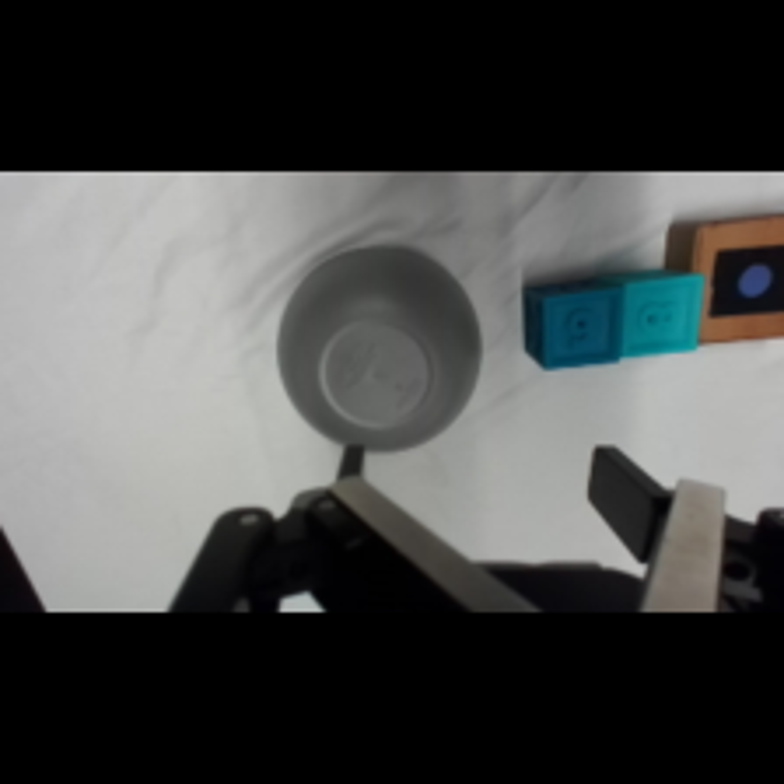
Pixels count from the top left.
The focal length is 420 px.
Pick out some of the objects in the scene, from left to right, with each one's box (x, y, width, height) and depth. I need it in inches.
gray bowl: [276, 248, 207, 204], 11.9 in
teal block: [525, 280, 98, 91], 12.3 in
teal block: [598, 270, 106, 87], 12.2 in
orange wooden block: [665, 217, 119, 126], 12.2 in

